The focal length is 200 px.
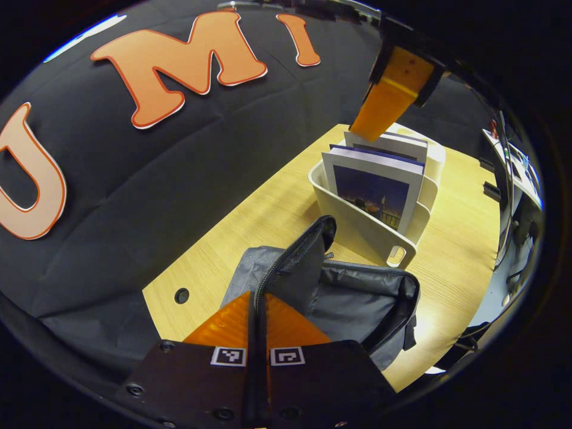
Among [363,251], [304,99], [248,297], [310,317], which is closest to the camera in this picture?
[248,297]

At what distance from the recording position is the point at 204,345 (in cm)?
6.3

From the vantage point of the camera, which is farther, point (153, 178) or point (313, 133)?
point (313, 133)

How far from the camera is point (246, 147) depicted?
0.504m

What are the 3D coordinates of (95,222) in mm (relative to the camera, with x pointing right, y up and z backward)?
(-434, -19, -277)

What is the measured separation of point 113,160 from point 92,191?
9.5 centimetres

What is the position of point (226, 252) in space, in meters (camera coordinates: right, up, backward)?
(-0.166, -0.124, -0.516)

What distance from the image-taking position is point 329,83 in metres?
0.599

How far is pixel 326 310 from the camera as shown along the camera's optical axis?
1.070 ft

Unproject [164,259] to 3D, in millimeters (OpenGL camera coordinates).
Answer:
(-375, -164, -497)

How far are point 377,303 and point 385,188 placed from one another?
0.240 m

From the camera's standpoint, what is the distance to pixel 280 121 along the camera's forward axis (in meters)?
0.536

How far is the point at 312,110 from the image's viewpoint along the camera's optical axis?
24.41 inches

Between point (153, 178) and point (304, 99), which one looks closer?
point (153, 178)

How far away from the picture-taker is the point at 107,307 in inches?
14.09

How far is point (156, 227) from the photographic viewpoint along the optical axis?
422 mm

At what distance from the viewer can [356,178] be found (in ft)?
0.994

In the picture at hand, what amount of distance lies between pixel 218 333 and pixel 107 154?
420 mm

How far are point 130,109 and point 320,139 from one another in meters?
0.705

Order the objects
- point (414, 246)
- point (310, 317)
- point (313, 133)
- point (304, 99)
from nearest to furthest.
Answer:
1. point (414, 246)
2. point (310, 317)
3. point (304, 99)
4. point (313, 133)

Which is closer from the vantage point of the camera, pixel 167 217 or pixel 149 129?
pixel 149 129

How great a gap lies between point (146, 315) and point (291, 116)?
0.922m

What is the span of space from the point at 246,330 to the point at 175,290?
522mm
